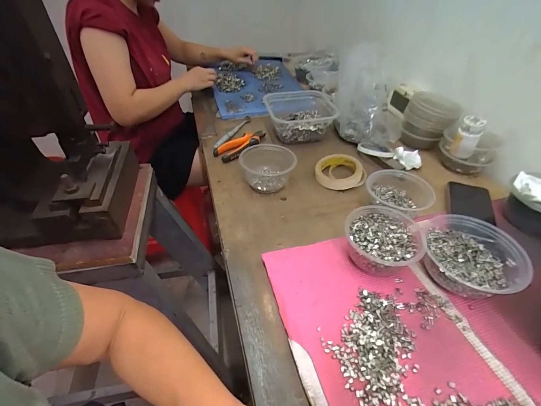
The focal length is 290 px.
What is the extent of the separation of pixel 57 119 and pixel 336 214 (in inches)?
19.84

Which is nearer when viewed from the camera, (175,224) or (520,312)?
(520,312)

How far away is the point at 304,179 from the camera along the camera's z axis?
64.0 centimetres

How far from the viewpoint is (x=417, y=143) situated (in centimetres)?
71.4

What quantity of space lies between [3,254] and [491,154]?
0.808 metres

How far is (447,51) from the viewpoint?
781 millimetres

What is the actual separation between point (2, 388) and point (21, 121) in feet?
1.193

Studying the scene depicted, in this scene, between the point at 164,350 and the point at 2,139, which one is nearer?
the point at 164,350

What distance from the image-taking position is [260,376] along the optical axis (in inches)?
13.73

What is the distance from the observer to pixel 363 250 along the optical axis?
0.419 m

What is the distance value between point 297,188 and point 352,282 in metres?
0.241

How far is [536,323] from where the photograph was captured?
0.387 metres

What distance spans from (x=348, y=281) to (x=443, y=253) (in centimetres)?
14.2

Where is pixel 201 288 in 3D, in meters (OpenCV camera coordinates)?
(-0.283, 0.354, 1.184)

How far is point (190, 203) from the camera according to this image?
4.034 feet

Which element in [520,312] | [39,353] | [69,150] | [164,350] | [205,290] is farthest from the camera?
[205,290]

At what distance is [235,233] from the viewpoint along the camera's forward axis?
0.518 meters

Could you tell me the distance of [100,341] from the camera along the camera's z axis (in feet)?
1.010

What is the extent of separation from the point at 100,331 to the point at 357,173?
1.676 ft

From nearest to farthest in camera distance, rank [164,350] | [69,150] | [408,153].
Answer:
[164,350]
[69,150]
[408,153]

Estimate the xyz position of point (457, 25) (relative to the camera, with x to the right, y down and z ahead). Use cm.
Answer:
(47.8, -45.3, 73.0)

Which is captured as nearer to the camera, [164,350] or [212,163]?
[164,350]

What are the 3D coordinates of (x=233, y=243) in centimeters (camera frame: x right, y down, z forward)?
(-6.5, 7.1, 50.2)
